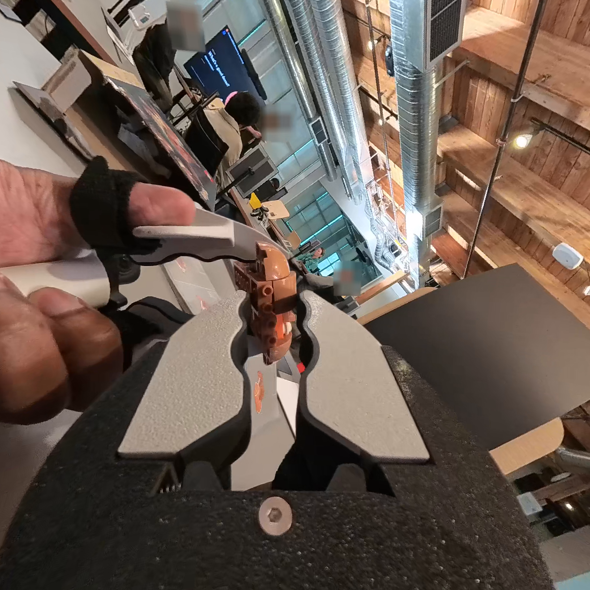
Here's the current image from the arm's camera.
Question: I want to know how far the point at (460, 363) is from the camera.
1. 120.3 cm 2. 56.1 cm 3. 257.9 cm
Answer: 2. 56.1 cm

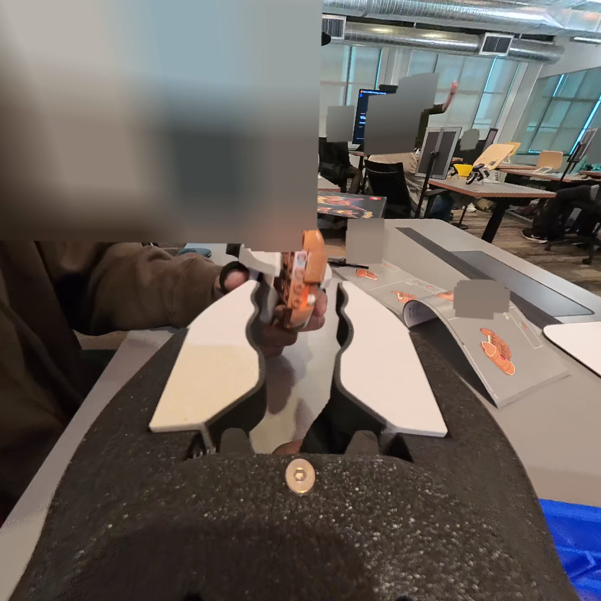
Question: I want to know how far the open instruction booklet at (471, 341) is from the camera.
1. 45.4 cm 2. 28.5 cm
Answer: 2. 28.5 cm

